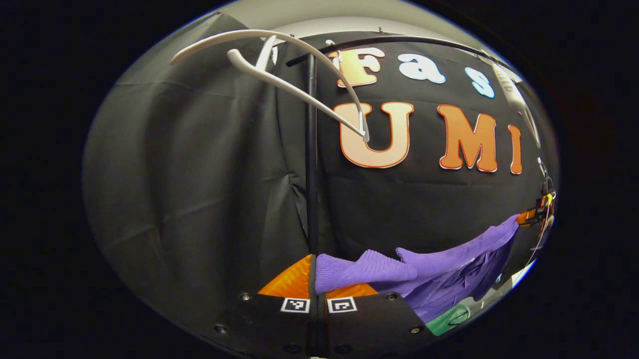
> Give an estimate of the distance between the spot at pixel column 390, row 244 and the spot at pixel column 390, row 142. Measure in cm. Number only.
55.7
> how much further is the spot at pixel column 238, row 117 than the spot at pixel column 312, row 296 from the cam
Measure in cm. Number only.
36.2
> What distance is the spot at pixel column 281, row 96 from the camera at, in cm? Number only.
65.1
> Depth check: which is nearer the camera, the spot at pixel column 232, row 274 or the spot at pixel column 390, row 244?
spot at pixel column 232, row 274
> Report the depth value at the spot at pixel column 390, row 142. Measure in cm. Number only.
58.4
